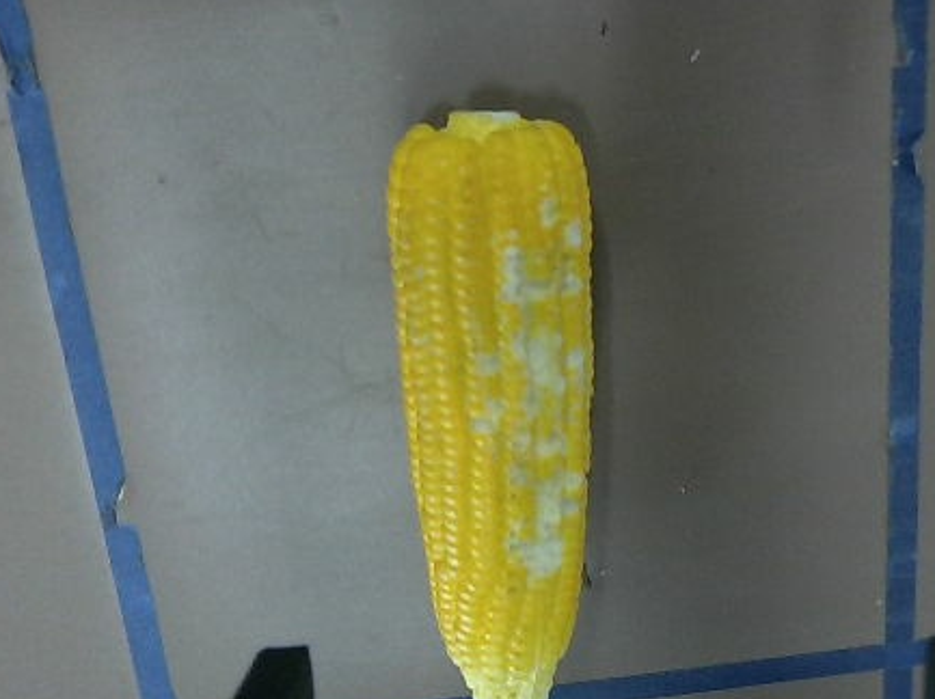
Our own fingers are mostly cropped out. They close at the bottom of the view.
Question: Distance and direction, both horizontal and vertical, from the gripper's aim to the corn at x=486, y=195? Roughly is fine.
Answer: 0.02 metres left, then 0.08 metres up

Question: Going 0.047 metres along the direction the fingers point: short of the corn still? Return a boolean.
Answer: True

